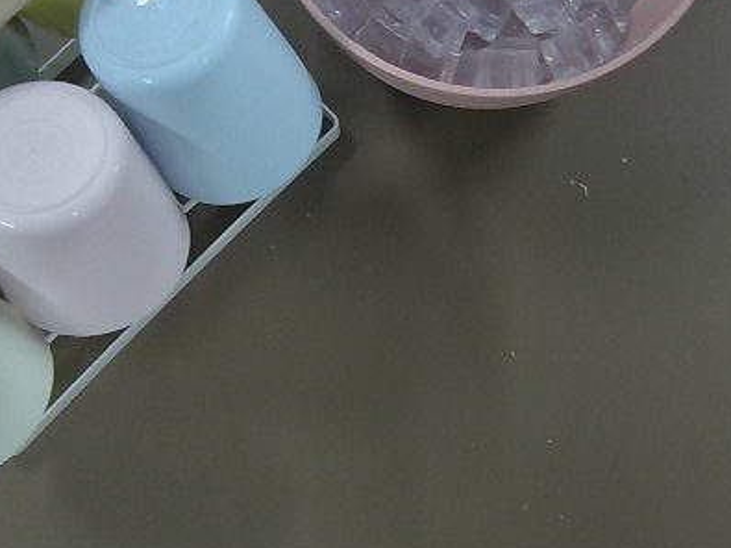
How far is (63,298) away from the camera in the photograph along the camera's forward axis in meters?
0.312

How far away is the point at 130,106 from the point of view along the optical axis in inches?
11.44

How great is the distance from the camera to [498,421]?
41.8cm

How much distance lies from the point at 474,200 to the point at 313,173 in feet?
0.272

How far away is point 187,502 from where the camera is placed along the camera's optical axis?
41.6 centimetres

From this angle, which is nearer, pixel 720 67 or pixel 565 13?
pixel 565 13

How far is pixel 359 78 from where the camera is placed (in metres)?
0.445

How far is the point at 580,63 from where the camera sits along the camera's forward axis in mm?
388

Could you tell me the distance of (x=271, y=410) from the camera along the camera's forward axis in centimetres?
42.2

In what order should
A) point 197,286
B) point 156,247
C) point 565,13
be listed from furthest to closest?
point 197,286 > point 565,13 > point 156,247

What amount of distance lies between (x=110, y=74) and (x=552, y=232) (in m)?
0.235

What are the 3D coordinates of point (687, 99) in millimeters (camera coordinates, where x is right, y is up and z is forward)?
(167, 91, 438)

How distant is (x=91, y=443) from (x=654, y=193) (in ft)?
0.997

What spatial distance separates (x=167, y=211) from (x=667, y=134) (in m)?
0.258

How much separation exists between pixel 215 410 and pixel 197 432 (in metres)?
0.014

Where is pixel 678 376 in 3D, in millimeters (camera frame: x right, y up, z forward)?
(153, -50, 418)

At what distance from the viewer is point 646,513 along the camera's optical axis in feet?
1.344

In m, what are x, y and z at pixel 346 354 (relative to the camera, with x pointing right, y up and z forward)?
(-0.009, -0.039, 0.424)

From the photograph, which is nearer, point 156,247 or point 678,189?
point 156,247

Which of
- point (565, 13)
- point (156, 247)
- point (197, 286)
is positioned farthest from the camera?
point (197, 286)

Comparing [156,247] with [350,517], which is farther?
[350,517]

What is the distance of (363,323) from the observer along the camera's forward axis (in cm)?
42.6

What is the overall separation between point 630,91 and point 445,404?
0.187 meters
